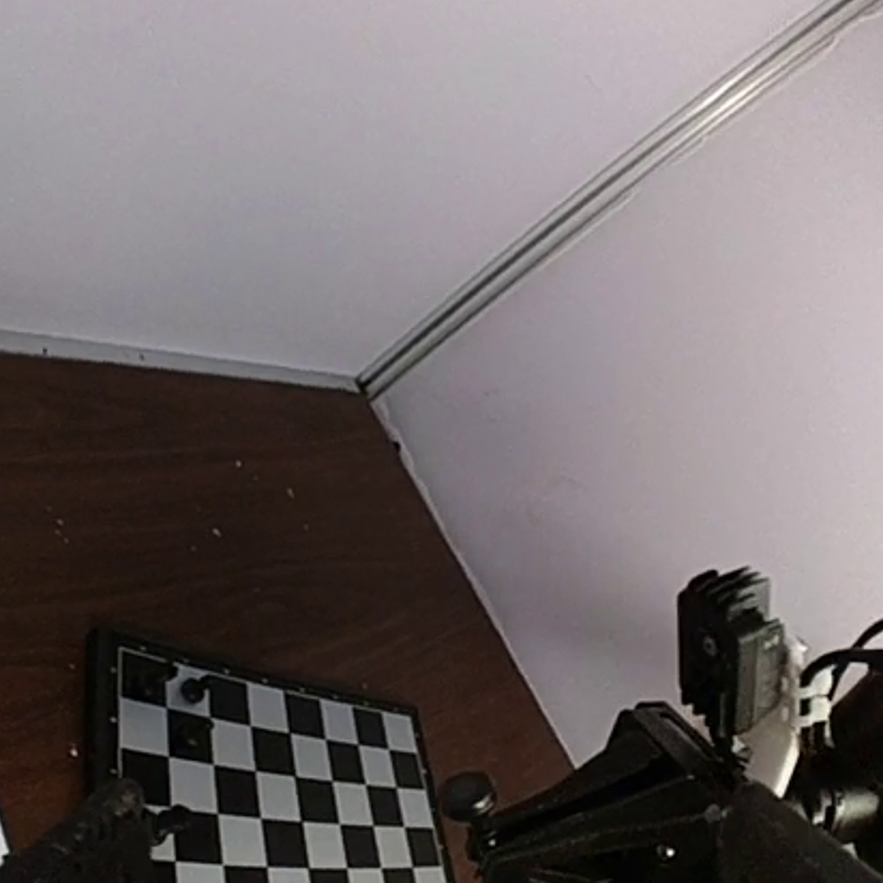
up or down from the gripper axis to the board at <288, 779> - down
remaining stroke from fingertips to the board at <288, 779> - 24 centimeters
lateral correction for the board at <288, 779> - left
